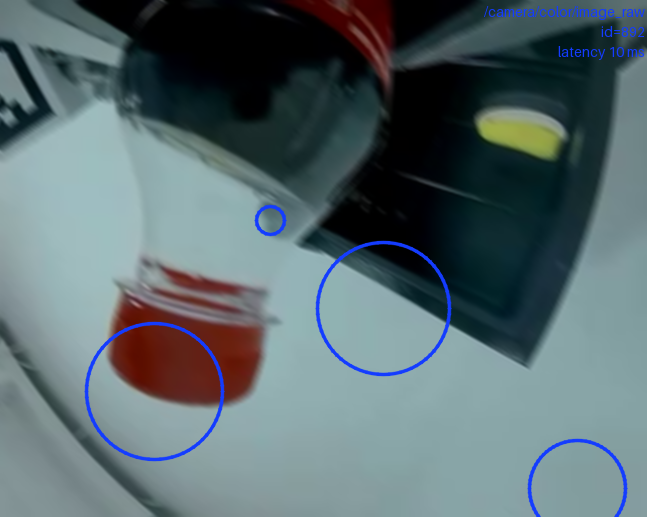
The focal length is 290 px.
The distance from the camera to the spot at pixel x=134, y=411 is 126 centimetres.
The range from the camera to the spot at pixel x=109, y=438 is 131 centimetres.
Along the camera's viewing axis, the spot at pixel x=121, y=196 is 122 centimetres out.
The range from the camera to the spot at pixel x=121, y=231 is 122 centimetres.
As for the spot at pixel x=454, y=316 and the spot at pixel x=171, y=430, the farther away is the spot at pixel x=171, y=430.
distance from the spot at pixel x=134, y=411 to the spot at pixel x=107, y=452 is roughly 48 centimetres
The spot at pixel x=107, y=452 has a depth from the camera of 133 centimetres.
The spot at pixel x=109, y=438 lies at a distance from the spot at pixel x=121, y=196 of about 139 centimetres.
